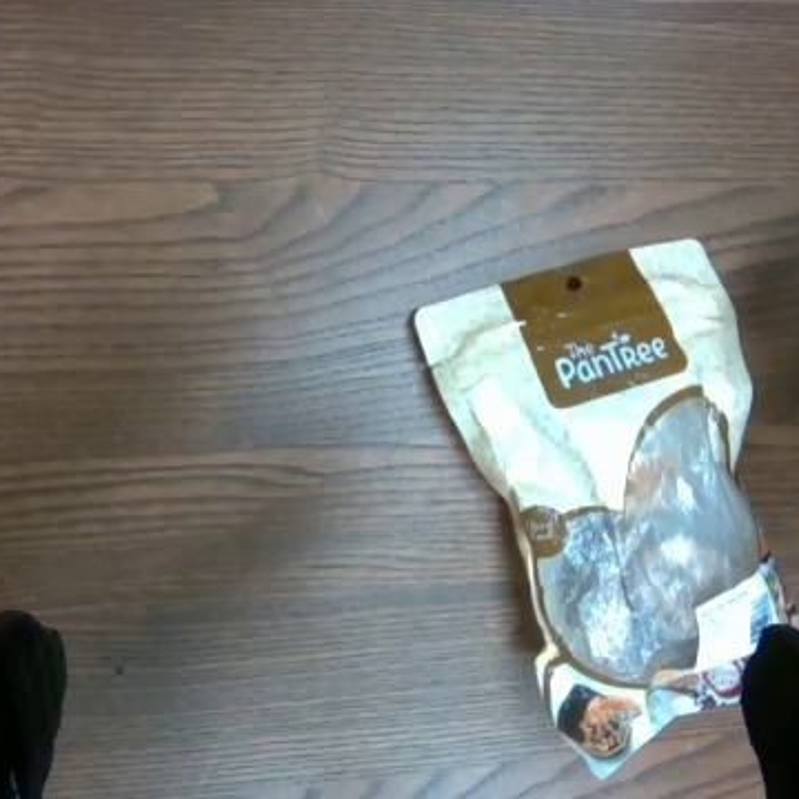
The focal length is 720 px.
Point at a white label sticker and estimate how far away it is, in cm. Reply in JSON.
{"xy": [737, 613], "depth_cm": 29.8}
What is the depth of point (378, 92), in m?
0.337
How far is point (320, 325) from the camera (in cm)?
33.6
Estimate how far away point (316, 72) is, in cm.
33.3
